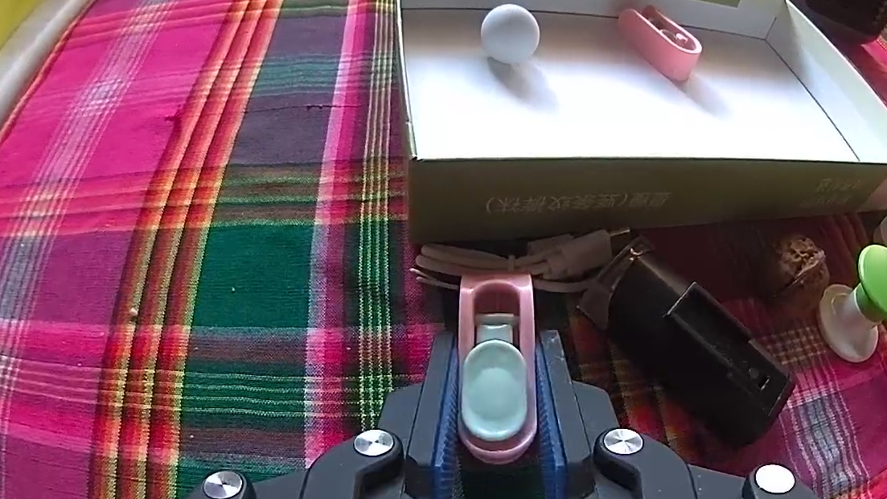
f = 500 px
toward the black cylinder, the camera-relative depth direction for the white knob: closer
the on-screen vertical direction for getting the white knob to the open white box @ (623,177) is down
To reach the white knob, the black cylinder would have to move horizontally in the image, toward the left.
The white knob is the target; the vertical direction the black cylinder needs to travel in the image is up.
With the camera unmoved, the horizontal direction the open white box @ (623,177) must move in to be centred is left.
